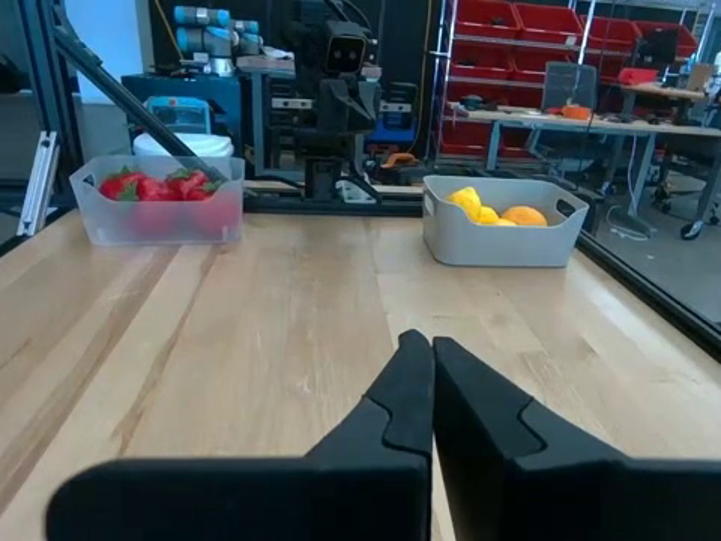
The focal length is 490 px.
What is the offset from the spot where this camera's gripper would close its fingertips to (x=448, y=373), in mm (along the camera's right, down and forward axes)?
(-1, -1, -22)

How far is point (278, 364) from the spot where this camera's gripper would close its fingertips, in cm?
31.0

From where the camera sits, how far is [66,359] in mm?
394

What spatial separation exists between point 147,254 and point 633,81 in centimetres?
377.7

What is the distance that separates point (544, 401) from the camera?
370 millimetres

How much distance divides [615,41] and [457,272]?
12.185ft

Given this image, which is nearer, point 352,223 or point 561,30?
point 352,223

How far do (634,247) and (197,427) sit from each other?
3373 millimetres

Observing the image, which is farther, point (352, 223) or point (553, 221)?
point (352, 223)

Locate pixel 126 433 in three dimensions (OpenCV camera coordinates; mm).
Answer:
(-152, 107, 324)

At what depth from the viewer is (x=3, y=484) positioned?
0.285 meters

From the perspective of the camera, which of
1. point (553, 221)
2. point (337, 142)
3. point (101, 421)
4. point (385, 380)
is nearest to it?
point (385, 380)

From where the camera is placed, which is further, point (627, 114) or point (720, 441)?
point (627, 114)

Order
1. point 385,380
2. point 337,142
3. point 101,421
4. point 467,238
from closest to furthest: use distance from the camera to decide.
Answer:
point 385,380 → point 101,421 → point 467,238 → point 337,142

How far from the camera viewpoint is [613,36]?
341.4 centimetres

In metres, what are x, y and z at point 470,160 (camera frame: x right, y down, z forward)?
(0.834, -0.830, 3.629)

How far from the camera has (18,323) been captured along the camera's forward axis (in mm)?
438

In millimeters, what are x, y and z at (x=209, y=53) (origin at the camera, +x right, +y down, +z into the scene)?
(-879, -1271, 2897)

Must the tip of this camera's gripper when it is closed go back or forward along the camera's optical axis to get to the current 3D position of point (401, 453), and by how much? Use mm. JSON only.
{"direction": "back", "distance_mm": 50}

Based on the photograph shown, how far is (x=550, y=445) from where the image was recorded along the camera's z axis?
0.200ft

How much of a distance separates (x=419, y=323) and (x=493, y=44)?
3541mm

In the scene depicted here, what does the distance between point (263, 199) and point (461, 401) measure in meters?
0.710

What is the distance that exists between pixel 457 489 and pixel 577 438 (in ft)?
0.082

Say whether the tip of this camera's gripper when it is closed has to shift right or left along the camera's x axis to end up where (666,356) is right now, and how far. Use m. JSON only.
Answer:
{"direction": "right", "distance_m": 0.268}

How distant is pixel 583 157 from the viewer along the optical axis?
3.444m

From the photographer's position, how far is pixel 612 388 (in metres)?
0.390

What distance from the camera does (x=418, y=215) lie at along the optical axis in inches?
30.73
